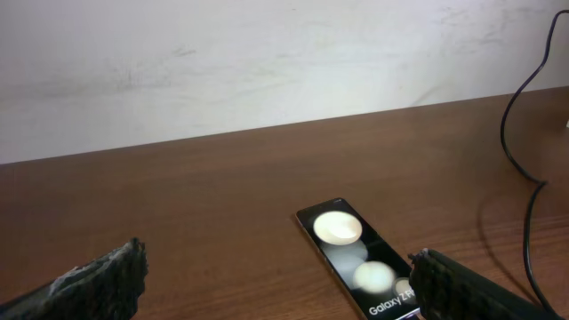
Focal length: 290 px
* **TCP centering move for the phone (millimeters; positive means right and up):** 85, -151
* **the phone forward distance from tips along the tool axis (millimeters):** 139
